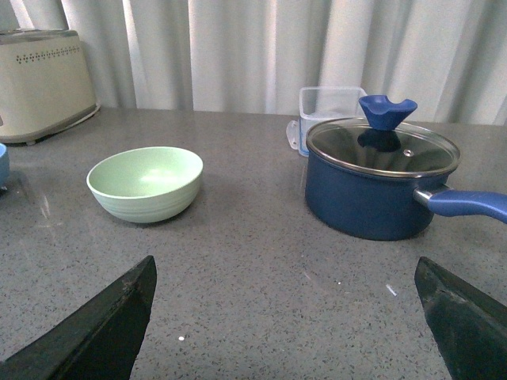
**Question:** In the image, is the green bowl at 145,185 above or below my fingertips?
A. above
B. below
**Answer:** A

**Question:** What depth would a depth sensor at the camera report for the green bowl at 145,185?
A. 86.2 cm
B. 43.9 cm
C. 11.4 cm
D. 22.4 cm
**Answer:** B

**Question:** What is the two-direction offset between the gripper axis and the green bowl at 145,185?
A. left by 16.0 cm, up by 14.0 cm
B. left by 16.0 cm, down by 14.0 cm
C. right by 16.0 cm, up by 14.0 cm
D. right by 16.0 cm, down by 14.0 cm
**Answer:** B

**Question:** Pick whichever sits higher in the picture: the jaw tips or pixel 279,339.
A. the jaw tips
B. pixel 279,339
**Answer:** A

